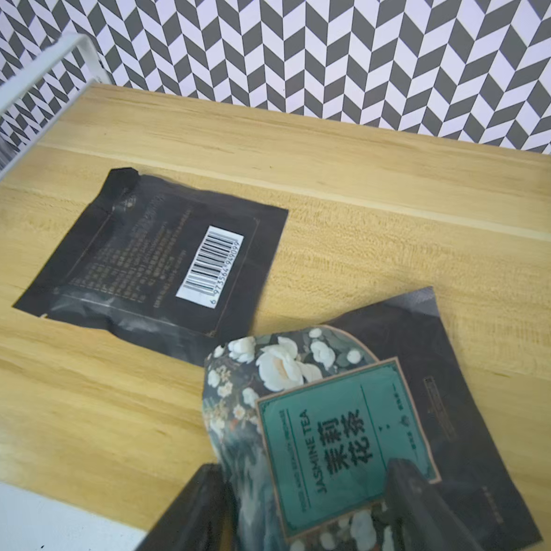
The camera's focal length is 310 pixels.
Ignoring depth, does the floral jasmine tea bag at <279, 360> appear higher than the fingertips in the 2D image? Yes.
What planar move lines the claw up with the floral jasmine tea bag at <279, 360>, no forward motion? Just 2 millimeters left and 33 millimeters up.
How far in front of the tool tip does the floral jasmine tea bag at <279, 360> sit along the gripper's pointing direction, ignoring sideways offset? About 9 millimeters along the axis.
